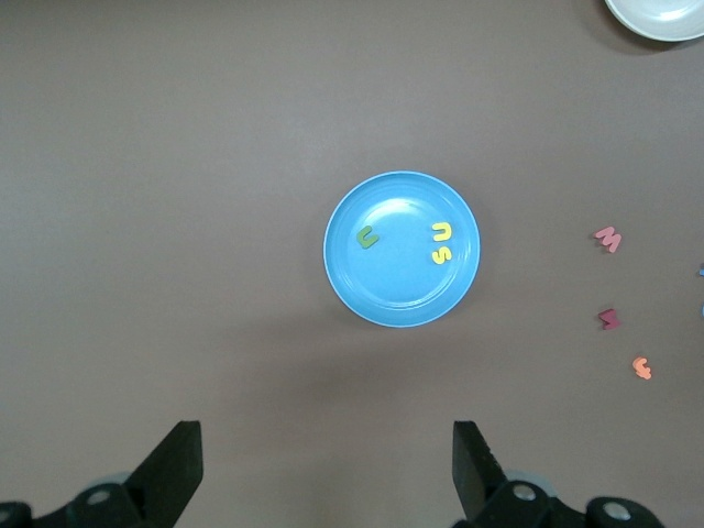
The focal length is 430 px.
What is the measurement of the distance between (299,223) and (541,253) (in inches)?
12.68

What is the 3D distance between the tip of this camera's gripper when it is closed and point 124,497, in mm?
76

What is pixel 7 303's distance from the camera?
1.835 ft

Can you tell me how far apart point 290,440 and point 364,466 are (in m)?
0.11

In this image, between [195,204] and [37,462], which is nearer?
[195,204]

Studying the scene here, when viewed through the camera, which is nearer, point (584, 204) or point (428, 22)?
point (428, 22)

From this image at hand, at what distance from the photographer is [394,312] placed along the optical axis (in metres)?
0.56

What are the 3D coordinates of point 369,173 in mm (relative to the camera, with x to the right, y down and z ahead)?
(17, -123, 547)

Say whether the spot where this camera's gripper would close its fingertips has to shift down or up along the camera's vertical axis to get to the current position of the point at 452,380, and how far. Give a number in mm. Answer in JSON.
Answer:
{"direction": "down", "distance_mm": 90}

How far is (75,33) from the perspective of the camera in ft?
1.70

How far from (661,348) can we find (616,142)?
0.947 ft

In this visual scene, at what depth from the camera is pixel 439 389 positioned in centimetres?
58.6

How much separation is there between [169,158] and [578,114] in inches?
20.61

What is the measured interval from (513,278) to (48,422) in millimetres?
663

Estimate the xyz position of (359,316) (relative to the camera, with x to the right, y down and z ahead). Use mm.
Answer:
(5, 63, 570)

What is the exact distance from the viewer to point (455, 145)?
0.54 metres

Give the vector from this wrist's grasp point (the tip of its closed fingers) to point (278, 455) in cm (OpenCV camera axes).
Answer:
(-9.7, 19.9, 42.9)

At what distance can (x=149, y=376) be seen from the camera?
22.67 inches

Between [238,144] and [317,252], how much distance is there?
16.9cm

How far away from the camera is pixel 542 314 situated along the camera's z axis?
0.57 meters

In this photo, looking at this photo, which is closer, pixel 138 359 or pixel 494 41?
pixel 494 41

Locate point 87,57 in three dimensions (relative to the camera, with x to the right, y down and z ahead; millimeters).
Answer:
(-330, -261, 521)

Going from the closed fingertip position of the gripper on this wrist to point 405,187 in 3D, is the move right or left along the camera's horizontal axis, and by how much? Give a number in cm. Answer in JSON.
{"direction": "right", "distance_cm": 7.4}

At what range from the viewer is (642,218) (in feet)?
1.84

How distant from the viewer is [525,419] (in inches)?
23.37
